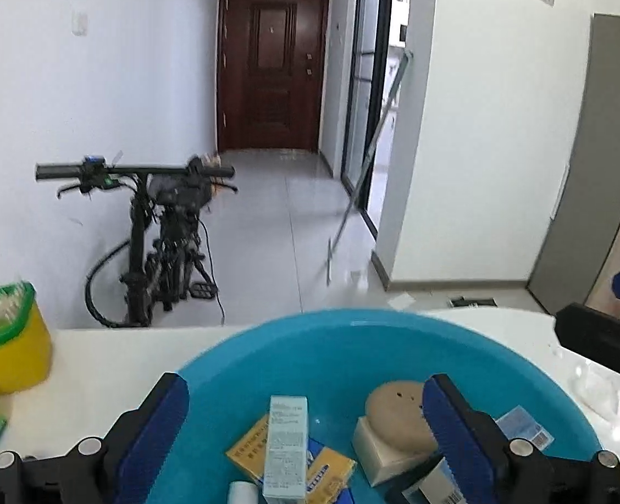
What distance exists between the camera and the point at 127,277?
0.730 metres

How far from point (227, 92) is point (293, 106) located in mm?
799

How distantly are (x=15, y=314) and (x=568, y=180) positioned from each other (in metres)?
2.124

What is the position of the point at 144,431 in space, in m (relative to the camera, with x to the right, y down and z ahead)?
(-0.046, 0.048, 0.075)

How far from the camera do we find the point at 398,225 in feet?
5.214

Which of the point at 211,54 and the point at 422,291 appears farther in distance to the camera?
the point at 211,54

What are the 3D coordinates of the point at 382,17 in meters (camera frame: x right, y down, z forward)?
(0.487, -1.595, 1.837)

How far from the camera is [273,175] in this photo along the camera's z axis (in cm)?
324.9

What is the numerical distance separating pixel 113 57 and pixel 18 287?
4.046 feet

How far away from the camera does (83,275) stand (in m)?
0.978

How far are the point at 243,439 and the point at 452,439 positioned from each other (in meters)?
0.199

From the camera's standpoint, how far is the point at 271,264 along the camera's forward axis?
189.5 centimetres

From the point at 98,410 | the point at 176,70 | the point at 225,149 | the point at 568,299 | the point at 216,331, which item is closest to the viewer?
the point at 98,410

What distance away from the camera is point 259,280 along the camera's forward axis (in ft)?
5.723

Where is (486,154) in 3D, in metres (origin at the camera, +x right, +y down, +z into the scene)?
(0.816, -0.469, 1.378)

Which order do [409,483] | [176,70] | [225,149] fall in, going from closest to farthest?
1. [409,483]
2. [176,70]
3. [225,149]

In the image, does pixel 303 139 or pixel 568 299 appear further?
pixel 303 139

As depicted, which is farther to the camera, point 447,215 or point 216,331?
point 447,215

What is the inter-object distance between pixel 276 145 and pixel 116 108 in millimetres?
2922

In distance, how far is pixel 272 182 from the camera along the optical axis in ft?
10.120

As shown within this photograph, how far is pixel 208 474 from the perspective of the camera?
199mm

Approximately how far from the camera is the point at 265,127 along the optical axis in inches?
151.49

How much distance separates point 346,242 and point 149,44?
5.539 ft
